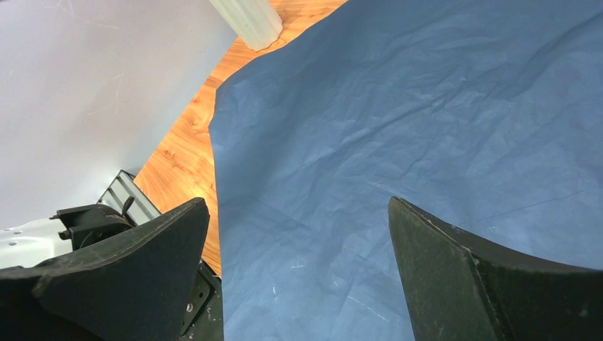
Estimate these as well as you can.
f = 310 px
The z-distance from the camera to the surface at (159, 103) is 65 cm.
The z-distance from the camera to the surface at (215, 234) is 43 cm.
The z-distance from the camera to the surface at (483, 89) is 32 cm.
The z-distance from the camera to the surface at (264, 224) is 39 cm.
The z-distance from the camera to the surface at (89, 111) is 57 cm.
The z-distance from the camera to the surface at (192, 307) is 38 cm.
